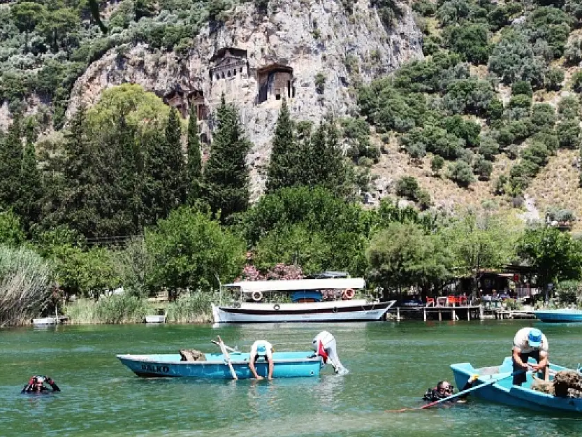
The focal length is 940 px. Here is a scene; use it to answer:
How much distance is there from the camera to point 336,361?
38.6 metres

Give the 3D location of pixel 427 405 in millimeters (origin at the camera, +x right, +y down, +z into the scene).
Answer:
(4394, 6009, 30100)

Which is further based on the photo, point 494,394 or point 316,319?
point 316,319

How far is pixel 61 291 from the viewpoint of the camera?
79654 millimetres

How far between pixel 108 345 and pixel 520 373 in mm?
29313

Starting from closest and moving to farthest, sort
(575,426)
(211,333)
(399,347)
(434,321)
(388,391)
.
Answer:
(575,426) → (388,391) → (399,347) → (211,333) → (434,321)

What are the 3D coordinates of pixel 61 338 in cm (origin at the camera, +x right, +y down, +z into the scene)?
(-1429, 743, 5806)

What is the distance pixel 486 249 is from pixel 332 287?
13.7 m

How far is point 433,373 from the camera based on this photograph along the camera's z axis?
3873 centimetres

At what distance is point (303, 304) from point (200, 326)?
9676 mm

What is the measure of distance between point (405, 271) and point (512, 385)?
48.1m

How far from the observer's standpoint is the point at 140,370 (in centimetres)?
3806

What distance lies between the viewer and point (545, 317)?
70.9 meters

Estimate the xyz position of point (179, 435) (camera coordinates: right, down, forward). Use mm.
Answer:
(-3192, 6184, 26699)

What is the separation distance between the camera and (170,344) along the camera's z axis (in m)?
52.3

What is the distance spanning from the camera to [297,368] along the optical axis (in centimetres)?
3688

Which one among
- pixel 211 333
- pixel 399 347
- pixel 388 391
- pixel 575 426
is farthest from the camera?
pixel 211 333

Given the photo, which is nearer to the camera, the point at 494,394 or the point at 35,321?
the point at 494,394

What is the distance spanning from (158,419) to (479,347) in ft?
80.2

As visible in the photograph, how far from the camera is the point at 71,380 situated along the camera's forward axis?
124ft

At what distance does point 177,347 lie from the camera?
4996 cm

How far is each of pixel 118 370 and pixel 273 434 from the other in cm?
1589

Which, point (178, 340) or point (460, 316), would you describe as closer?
point (178, 340)
